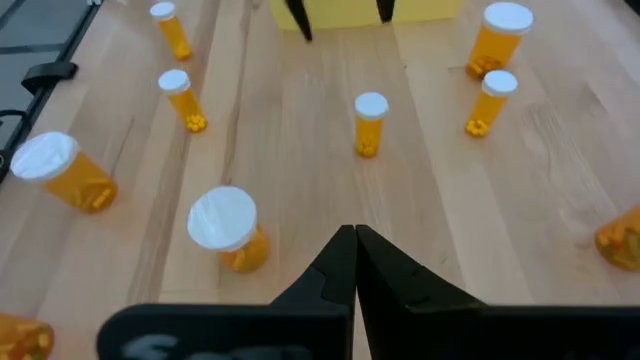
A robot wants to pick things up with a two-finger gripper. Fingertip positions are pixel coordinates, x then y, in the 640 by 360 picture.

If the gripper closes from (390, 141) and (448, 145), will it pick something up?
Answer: No

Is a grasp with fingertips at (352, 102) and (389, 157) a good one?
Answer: Yes

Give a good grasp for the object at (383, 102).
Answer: [[342, 126], [396, 131]]

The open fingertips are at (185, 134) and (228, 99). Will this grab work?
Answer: No

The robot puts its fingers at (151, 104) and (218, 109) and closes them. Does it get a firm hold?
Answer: Yes

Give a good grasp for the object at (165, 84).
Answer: [[163, 114], [208, 93]]

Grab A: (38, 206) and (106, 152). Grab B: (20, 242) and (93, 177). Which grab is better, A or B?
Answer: A

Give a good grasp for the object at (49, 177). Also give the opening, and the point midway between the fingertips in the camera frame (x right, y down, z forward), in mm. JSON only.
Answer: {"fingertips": [[34, 204], [102, 147]], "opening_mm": 66, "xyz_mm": [-212, -4, 270]}

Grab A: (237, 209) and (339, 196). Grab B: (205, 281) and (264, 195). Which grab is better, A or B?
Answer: B

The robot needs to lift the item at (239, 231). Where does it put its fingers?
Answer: [[195, 263], [271, 208]]

